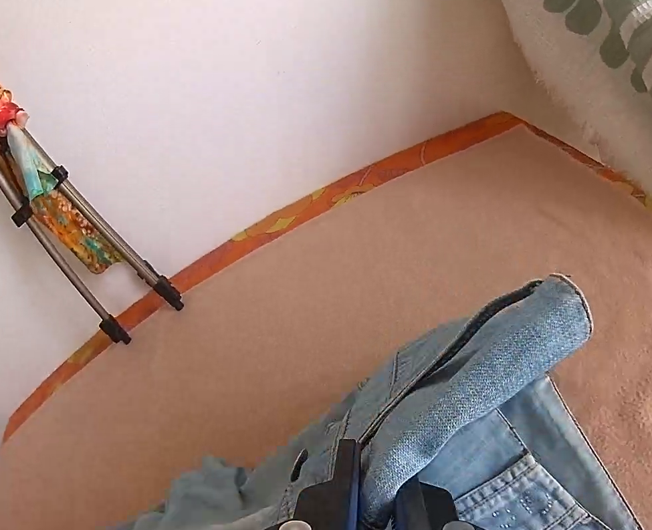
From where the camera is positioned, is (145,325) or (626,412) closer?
(626,412)

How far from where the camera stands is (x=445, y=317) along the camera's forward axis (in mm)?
322

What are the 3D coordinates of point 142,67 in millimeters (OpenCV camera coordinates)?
(-233, -260, 449)

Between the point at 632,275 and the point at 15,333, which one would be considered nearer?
the point at 632,275

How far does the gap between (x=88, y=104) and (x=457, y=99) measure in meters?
0.50

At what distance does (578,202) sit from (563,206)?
0.055ft

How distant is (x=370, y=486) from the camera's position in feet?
0.30

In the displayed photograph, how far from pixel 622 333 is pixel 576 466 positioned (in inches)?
4.95

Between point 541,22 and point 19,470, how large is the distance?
0.93 meters

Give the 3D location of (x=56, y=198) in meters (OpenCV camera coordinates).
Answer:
(-0.361, -0.105, 0.470)

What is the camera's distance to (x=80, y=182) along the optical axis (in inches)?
20.10

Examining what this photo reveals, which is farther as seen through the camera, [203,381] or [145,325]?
[145,325]

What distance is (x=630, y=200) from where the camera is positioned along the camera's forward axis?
0.32m

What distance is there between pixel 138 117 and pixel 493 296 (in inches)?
18.68

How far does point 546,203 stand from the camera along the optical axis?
1.208 ft

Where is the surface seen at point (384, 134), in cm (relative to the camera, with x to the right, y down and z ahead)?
(7.7, -18.6, 56.1)

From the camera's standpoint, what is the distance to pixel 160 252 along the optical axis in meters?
0.60

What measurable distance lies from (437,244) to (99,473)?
0.44 metres

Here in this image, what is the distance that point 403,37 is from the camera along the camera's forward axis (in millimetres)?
482

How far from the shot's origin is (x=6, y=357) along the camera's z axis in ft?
1.99

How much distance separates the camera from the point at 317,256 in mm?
463

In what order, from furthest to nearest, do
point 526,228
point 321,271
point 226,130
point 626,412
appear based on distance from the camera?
point 226,130, point 321,271, point 526,228, point 626,412

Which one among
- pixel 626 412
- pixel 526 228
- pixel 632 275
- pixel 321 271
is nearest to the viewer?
pixel 626 412
